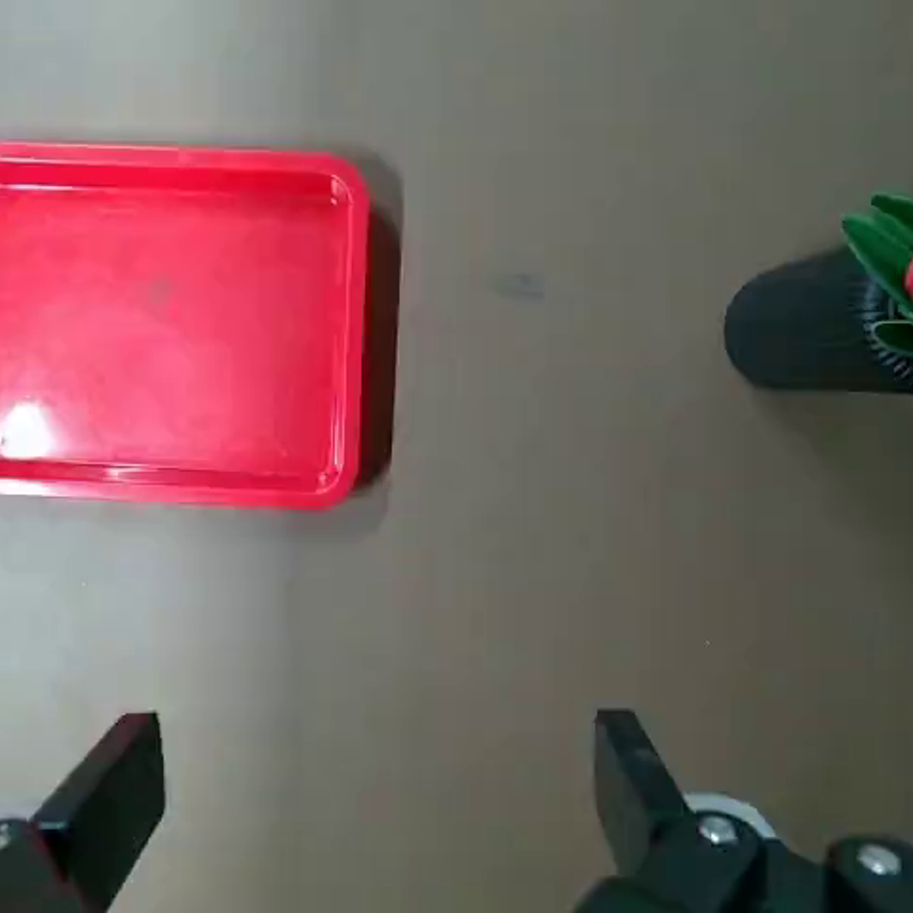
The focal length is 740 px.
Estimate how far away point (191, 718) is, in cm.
61.4
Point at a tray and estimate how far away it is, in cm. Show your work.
Position in the image: (145, 312)
Opposite edges: (135, 499), (150, 149)
Apparent span = sqrt((150 - 135)^2 + (499 - 149)^2) = 350 px
Physical span ≈ 26.0 cm
Distance = focal length * physical span / apparent span = 740 * 26.0 / 350 = 55.0 cm
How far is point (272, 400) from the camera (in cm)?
58.2
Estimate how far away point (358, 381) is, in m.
0.55
